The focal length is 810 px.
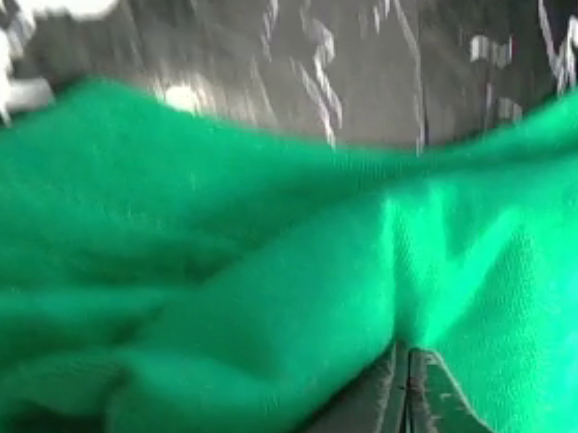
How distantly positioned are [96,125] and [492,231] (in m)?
0.075

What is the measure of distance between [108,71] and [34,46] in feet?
0.033

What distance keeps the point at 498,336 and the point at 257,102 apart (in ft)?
0.210

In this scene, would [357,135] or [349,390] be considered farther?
[357,135]

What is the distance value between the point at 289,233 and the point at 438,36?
53mm

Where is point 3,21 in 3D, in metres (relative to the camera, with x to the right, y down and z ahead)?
(-0.034, -0.023, 0.106)

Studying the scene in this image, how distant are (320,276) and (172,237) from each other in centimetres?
2.2

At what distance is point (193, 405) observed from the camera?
9.9cm

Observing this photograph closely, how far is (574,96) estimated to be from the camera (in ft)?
0.586

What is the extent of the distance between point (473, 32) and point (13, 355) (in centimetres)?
10.3

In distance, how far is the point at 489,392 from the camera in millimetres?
149

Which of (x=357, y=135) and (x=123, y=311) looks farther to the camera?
(x=357, y=135)

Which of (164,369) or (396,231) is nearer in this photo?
(164,369)

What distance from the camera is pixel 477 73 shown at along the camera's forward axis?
16.0 centimetres

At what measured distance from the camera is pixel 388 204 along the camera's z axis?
13.4cm

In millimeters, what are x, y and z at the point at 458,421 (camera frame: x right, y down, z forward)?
(22, 27, 103)

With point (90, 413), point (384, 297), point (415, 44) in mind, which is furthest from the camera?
point (415, 44)

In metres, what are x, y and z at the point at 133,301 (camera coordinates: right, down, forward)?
(-0.021, 0.012, 0.114)

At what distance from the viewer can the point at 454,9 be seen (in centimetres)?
15.4

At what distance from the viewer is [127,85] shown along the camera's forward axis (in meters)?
0.117

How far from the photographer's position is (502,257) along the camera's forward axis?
0.154 meters

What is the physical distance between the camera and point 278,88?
132 mm

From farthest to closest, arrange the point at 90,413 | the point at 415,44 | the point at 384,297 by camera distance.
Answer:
the point at 415,44 > the point at 384,297 > the point at 90,413
